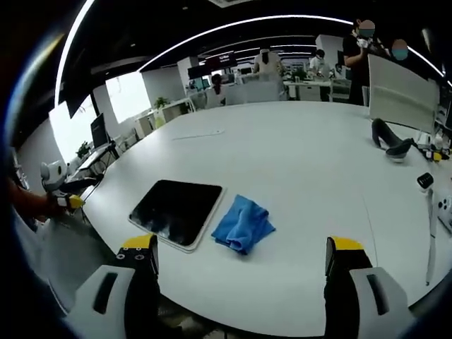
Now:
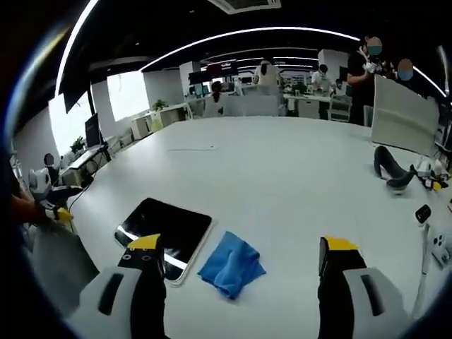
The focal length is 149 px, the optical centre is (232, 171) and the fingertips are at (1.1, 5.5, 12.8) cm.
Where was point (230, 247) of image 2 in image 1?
[240, 207]
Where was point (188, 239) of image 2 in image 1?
[201, 208]
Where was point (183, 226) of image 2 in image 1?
[195, 198]
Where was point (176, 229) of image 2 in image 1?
[189, 202]
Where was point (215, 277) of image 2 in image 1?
[228, 235]
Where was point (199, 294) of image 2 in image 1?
[213, 254]
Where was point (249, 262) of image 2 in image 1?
[258, 220]
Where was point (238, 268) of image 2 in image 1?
[248, 224]
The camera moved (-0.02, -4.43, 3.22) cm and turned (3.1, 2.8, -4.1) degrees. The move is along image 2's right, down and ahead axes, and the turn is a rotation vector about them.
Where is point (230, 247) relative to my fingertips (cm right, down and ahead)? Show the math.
Match in image 1: (240, 207)
Lens distortion: too large to triangulate
Depth by eye ≈ 21.6 cm
Right of the camera ≈ -0.4 cm
Down from the camera ≈ 12.2 cm
Offset = (right, down, depth) − fingertips = (-0.4, 12.2, 21.6) − (1.1, 5.5, 12.8) = (-1.5, 6.7, 8.8) cm
Between the fingers? no
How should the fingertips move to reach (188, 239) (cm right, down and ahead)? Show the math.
Match in image 1: (201, 208)
Lens distortion: too large to triangulate
Depth by eye ≈ 25.3 cm
Right of the camera ≈ -8.4 cm
Down from the camera ≈ 12.7 cm
Offset = (right, down, depth) − fingertips = (-8.4, 12.7, 25.3) − (1.1, 5.5, 12.8) = (-9.5, 7.2, 12.5) cm
Between the fingers? no
